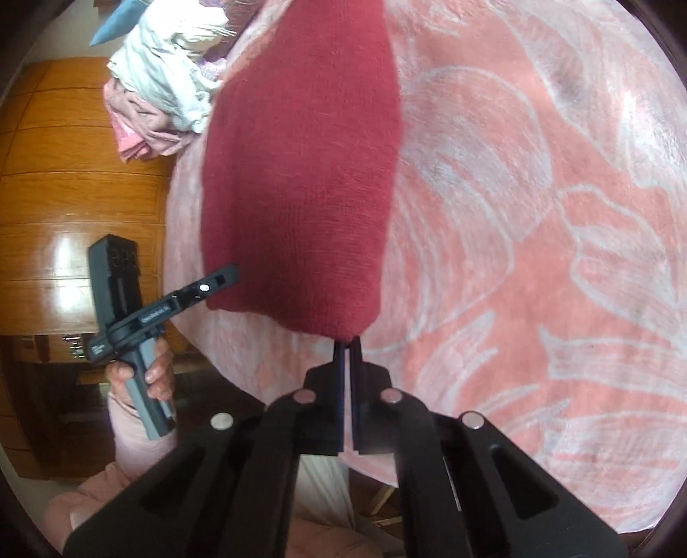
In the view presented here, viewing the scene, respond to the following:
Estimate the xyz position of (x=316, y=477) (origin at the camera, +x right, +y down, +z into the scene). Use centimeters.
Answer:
(-4.5, 29.4, 31.4)

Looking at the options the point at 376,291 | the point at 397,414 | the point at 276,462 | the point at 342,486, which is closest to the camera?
the point at 276,462

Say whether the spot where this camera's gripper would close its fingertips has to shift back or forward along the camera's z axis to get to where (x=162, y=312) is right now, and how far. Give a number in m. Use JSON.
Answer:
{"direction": "forward", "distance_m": 0.039}

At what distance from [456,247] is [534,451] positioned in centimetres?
12.0

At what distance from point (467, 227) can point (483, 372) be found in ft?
0.245

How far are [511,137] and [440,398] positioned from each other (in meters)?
0.145

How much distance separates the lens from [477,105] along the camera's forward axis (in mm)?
104

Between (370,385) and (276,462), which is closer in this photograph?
(276,462)

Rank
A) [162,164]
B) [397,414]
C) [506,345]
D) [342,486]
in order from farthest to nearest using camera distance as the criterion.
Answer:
[162,164] > [342,486] > [506,345] > [397,414]

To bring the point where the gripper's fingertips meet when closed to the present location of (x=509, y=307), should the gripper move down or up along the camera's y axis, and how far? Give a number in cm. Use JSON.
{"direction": "up", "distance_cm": 2.4}

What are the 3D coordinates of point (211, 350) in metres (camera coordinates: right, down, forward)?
(-0.224, 0.115, 0.387)

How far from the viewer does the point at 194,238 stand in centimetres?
45.9

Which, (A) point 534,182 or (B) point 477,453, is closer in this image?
(B) point 477,453

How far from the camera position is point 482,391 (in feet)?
0.381

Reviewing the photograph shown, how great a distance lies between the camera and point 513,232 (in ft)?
0.342

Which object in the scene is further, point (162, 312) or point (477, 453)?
point (162, 312)

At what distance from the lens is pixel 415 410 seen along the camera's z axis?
7.3cm

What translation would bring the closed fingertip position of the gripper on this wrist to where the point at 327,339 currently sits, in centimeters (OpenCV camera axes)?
(-1.6, 0.8, 7.0)

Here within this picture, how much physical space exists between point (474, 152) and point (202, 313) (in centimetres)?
45.3

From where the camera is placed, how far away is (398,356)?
0.503 feet

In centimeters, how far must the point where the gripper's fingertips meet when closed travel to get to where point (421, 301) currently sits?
4.9

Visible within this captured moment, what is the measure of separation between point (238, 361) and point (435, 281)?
0.918ft

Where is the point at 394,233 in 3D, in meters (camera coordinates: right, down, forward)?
(0.028, -0.028, 0.151)

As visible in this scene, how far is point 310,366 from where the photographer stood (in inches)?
8.43

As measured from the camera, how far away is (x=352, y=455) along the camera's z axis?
178mm

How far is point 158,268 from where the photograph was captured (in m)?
1.560

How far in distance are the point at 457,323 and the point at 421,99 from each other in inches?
5.31
